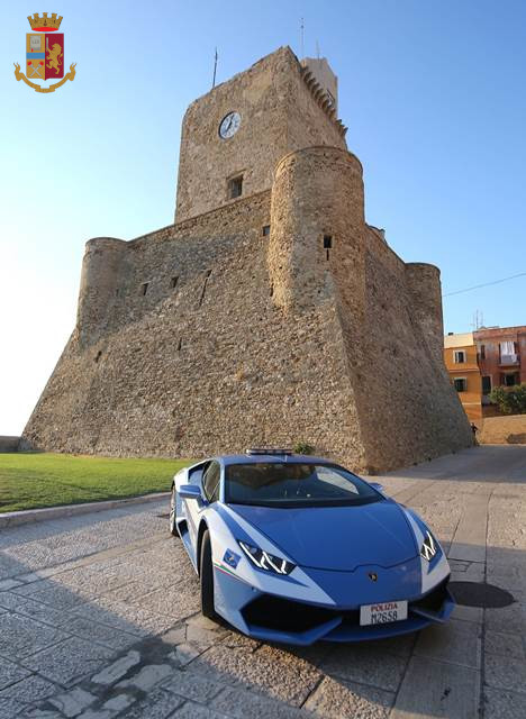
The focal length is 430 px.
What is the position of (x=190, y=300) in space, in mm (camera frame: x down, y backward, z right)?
(-2498, -18047, -3069)

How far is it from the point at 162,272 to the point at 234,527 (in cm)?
1853

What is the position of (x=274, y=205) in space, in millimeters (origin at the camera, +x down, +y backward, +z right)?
(-5650, -15586, 431)

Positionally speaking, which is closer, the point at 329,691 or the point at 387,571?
the point at 329,691

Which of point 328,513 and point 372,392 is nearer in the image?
point 328,513

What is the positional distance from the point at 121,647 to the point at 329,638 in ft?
4.01

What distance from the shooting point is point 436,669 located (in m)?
2.28

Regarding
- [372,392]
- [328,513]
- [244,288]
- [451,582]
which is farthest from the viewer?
[244,288]

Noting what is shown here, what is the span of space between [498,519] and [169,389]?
12587mm

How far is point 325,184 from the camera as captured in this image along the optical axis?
47.1 feet

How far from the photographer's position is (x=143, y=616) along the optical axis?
2.92m

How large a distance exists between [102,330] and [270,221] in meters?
9.83

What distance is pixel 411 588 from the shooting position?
243 cm

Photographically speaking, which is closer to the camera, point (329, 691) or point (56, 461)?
point (329, 691)

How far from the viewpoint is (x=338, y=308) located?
13.3 metres

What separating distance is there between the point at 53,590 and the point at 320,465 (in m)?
2.43

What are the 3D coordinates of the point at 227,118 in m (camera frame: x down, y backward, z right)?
(-13.92, -24.62, -2.04)

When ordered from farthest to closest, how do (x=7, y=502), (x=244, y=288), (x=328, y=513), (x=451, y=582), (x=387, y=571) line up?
(x=244, y=288) → (x=7, y=502) → (x=451, y=582) → (x=328, y=513) → (x=387, y=571)

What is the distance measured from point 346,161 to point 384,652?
49.3 ft

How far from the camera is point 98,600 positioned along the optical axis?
10.4ft

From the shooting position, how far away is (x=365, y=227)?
1698 centimetres

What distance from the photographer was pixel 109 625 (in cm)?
278

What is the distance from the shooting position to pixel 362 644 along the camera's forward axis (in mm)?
2510
